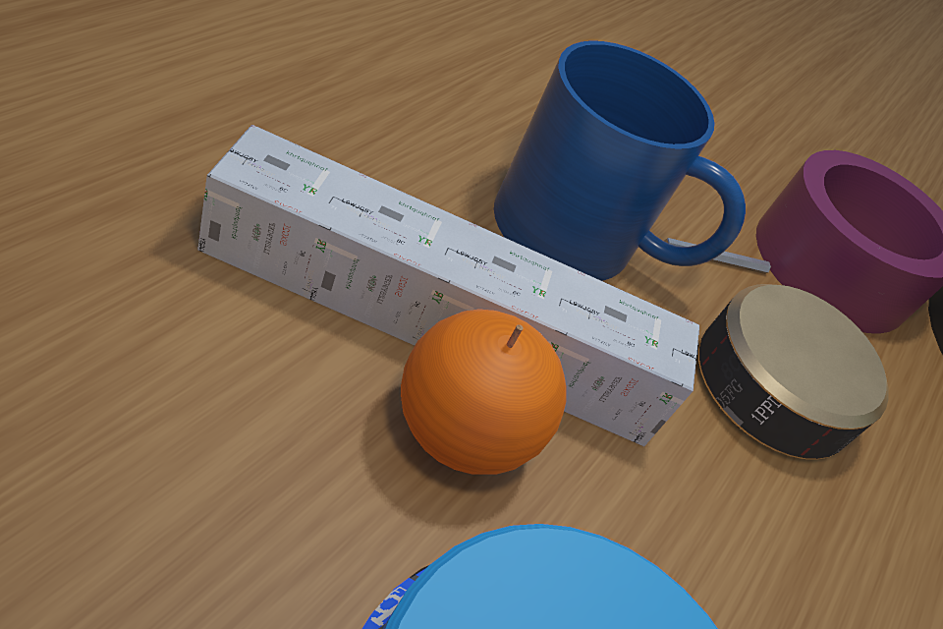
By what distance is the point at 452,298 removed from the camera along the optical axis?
338 mm

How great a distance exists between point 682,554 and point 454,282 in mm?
142

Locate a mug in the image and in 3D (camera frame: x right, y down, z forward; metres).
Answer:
(608, 172), at (0.061, -0.063, 0.375)

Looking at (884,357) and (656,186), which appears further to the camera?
(884,357)

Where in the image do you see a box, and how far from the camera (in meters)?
(439, 275), 0.333 meters

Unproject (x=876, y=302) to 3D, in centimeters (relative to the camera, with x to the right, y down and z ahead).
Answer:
(22.0, -0.7, 45.8)

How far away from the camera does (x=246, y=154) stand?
0.342 metres

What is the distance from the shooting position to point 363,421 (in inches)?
13.03

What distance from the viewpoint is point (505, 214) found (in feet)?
1.398

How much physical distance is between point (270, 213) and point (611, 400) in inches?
6.26

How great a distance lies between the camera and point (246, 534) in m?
0.286

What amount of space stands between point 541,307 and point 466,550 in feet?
0.592

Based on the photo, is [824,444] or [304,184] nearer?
[304,184]

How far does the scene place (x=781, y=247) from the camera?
0.478 m

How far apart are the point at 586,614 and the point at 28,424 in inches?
8.32

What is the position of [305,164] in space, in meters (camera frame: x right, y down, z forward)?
(-0.069, -0.062, 0.350)

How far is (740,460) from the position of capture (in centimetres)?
38.2

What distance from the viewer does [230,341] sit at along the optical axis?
0.335 metres

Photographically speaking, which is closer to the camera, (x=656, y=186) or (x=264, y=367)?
(x=264, y=367)
